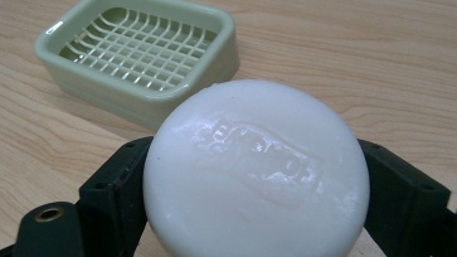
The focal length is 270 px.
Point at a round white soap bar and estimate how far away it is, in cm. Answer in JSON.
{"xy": [257, 179], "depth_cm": 7.2}
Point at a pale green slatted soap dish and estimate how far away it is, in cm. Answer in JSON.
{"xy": [136, 49], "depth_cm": 19.2}
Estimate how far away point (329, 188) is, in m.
0.071
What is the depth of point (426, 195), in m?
0.065
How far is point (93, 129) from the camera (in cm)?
17.9
